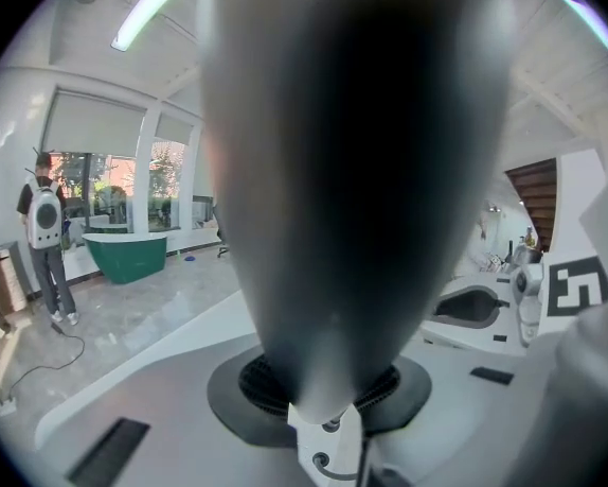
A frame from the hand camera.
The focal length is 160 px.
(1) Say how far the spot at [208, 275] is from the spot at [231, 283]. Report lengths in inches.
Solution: 18.3 inches
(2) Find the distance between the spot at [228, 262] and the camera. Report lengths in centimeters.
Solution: 284.5 centimeters
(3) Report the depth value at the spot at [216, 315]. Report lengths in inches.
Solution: 29.7 inches
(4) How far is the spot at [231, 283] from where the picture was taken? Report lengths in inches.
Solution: 85.2 inches
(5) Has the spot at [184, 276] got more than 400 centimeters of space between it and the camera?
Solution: no
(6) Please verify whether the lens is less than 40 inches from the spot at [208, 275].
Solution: no
